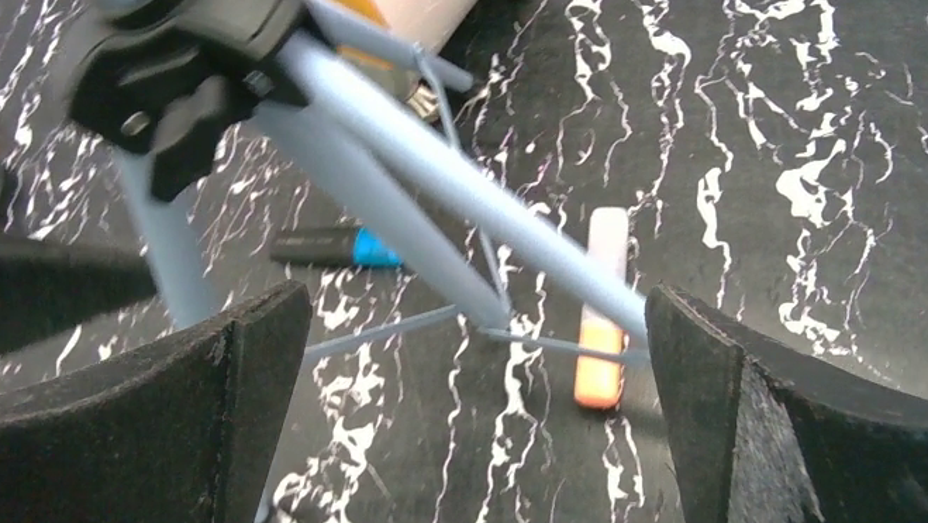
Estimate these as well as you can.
(1) Closer to the jaws, the stand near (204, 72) or is it the pale-blue metal sheet-music tripod? Use a full sentence.
Solution: Between the stand and the pale-blue metal sheet-music tripod, the closer to the fingers is the pale-blue metal sheet-music tripod.
